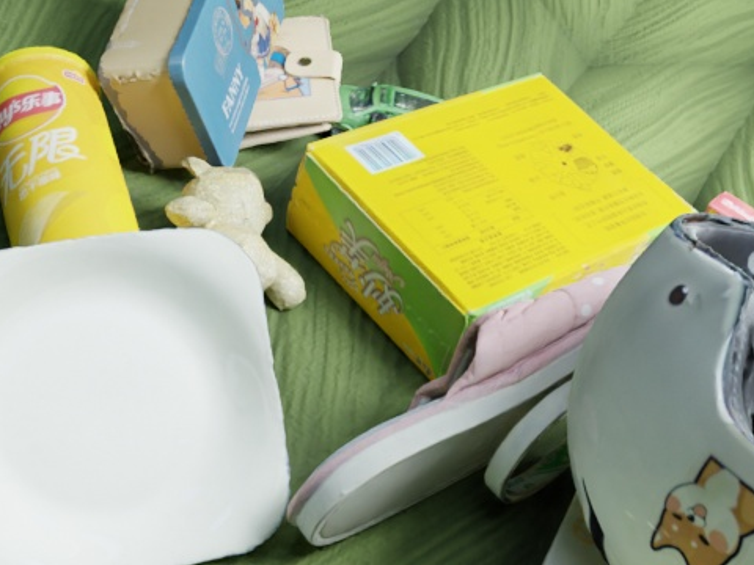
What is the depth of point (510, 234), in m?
0.861
